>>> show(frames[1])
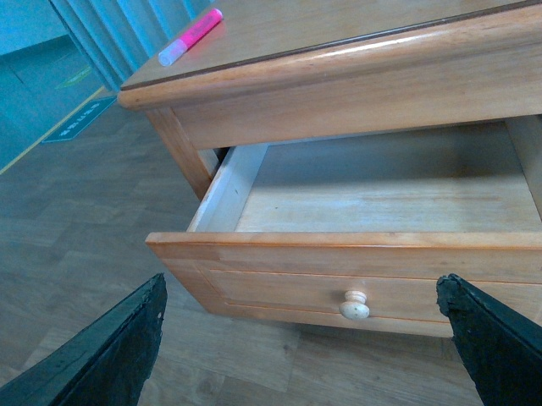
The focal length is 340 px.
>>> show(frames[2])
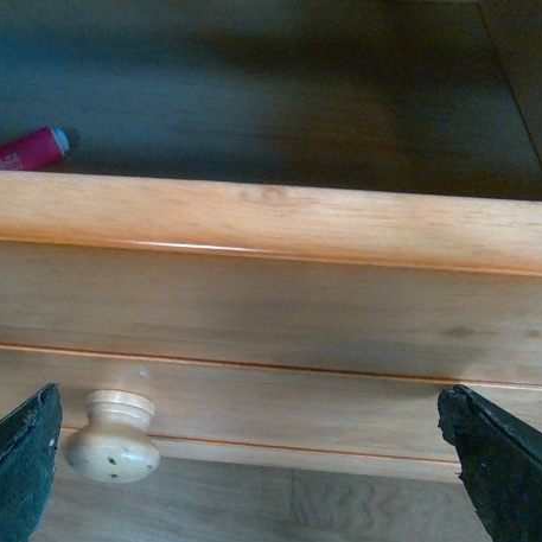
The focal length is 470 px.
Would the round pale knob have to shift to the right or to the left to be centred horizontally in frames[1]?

Left.

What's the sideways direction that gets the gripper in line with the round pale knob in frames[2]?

Left.

